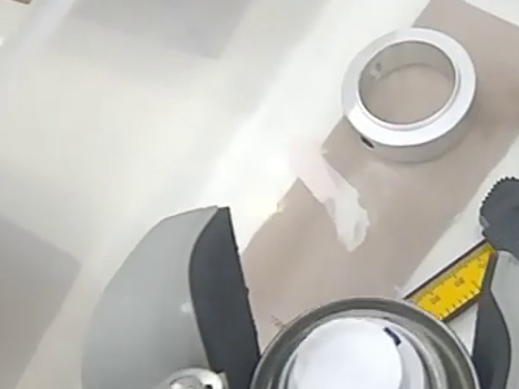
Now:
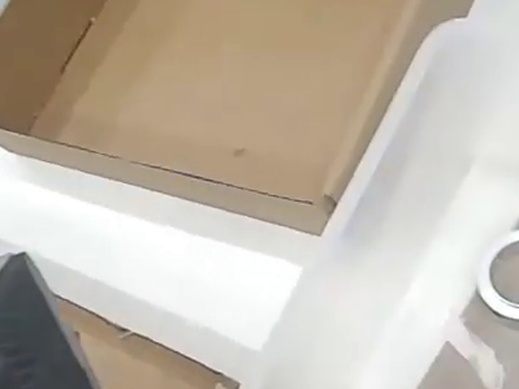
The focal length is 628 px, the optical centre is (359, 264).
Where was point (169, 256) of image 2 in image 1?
out of view
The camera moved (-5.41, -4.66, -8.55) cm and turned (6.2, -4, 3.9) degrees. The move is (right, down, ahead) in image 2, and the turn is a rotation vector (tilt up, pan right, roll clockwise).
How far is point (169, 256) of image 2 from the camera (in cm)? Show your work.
In image 1: out of view, so can't triangulate
Depth by eye ~ 40.7 cm
